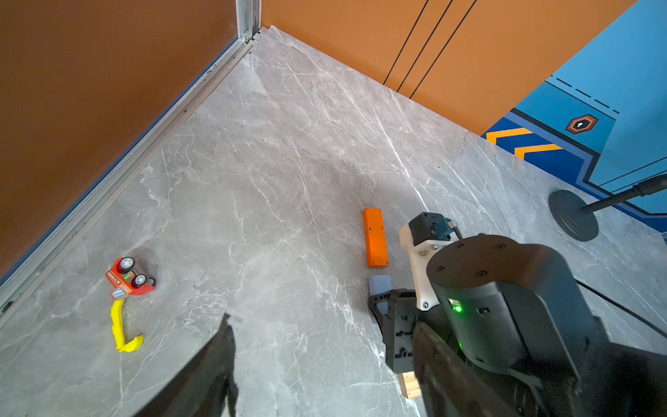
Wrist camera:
How far across, left or right, is the orange block near (373, 223) from the jaws?
A) left by 7.6cm B) right by 7.6cm
Answer:
B
Relative to the hand, does the wood block near (411, 390) fall on the left or right?
A) left B) right
Answer:
B
How far away does the wood block near (411, 390) sit from the point where this was shot?
A) 61.7cm B) 28.8cm C) 131.9cm D) 282.1cm
Answer:
B
how far forward along the gripper's pointing direction is the orange block near (373, 223) relative to the finger tips
A) 25.8cm B) 11.8cm
Answer:
A
